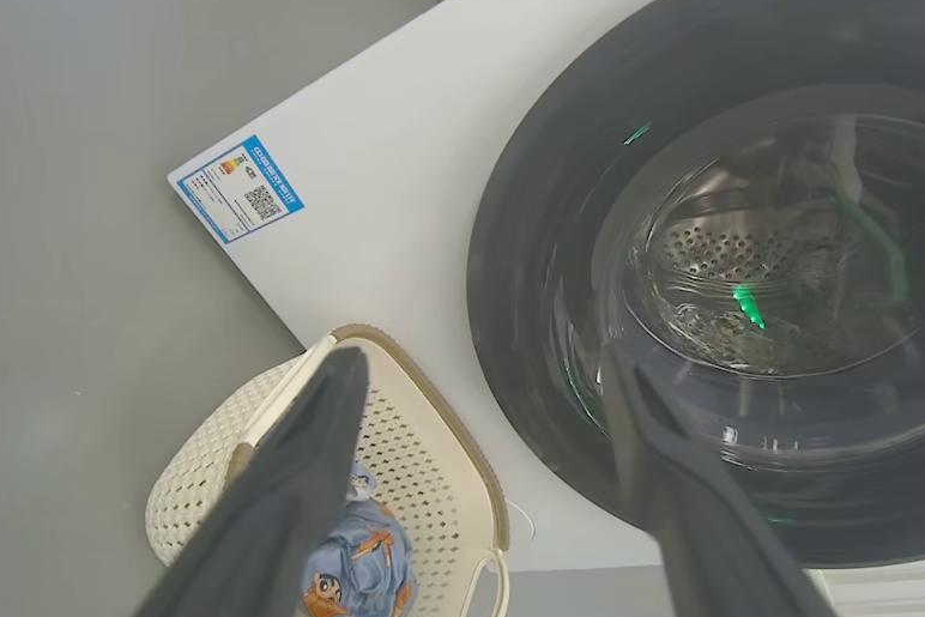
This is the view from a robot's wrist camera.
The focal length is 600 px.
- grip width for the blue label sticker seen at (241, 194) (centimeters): 6.2
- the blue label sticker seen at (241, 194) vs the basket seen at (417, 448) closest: blue label sticker
